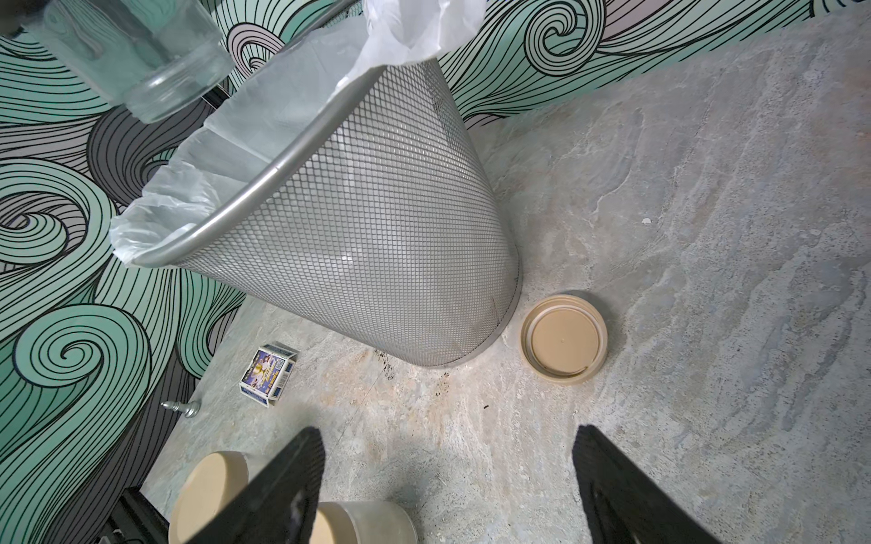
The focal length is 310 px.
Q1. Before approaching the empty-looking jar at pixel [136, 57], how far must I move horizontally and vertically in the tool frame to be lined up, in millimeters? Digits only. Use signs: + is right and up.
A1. -203, 114

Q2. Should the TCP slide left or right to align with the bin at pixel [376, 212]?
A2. left

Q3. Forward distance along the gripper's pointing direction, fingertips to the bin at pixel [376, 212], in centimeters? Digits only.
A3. 11

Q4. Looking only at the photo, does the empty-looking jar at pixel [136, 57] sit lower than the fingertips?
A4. no

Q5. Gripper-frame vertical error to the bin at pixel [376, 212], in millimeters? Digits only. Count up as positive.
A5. 36

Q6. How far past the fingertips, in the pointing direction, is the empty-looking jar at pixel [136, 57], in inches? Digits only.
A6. 7

